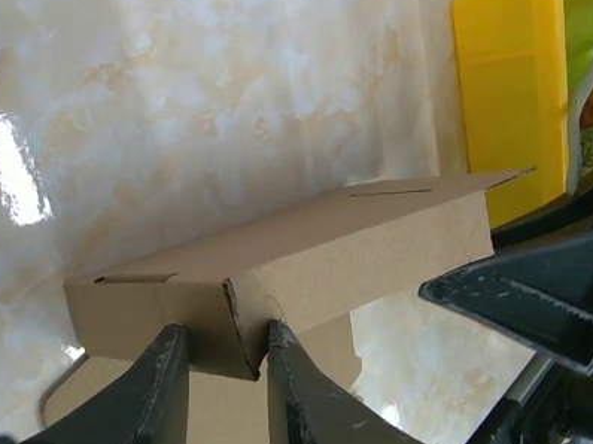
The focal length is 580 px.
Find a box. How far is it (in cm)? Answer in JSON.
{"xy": [303, 264], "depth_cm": 15.4}
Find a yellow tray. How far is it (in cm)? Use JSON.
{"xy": [508, 21], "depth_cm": 31.2}
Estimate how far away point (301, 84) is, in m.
0.259
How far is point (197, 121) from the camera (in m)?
0.222
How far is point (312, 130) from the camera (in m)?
0.267
